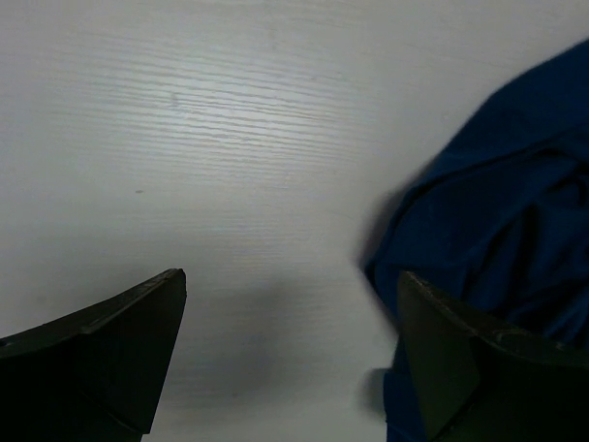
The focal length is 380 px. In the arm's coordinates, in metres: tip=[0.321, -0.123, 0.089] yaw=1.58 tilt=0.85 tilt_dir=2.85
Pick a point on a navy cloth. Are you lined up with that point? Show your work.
Navy cloth: pixel (509, 223)
Going straight down, the gripper lands at: (253, 254)
Error right in the image: about 0.156 m
Error up in the image: about 0.018 m
Image right, in the arm's axes = (cos(yaw), sin(yaw)) = (cos(1.58), sin(1.58)) = (-0.009, 1.000)
Image up, in the arm's axes = (-sin(yaw), cos(yaw)) = (-1.000, -0.009)
Move = error right * image right + error up * image up = 0.156 * (-0.009, 1.000) + 0.018 * (-1.000, -0.009) = (-0.019, 0.156) m
Goal = tip + move = (0.321, -0.123) + (-0.019, 0.156) = (0.302, 0.033) m
Length of the move = sqrt((-0.019)^2 + 0.156^2) = 0.157 m
Lined up (within 0.02 m)? 0.157 >= 0.02, so no
